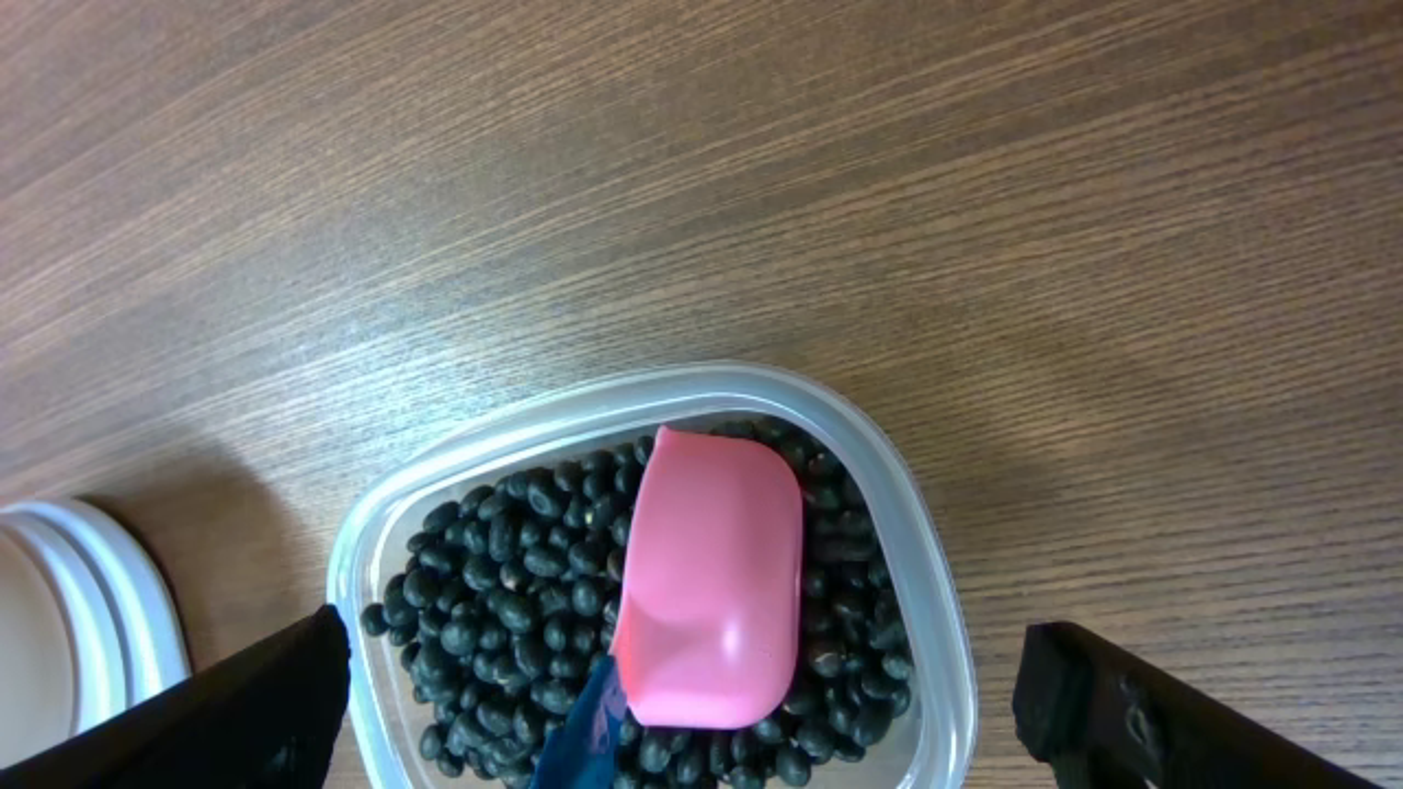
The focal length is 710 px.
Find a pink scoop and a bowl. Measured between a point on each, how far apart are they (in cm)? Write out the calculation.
Pink scoop: pixel (709, 612), depth ≈ 15.6 cm
Bowl: pixel (577, 419), depth ≈ 17.5 cm
Gap across the image ≈ 5.3 cm
Depth gap = 17.5 − 15.6 = 1.9 cm
Distance = √(gap across the image² + depth gap²) = √(5.3² + 1.9²) = 5.6 cm
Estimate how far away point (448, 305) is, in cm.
26.9
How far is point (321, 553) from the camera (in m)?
0.297
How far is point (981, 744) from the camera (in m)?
0.209
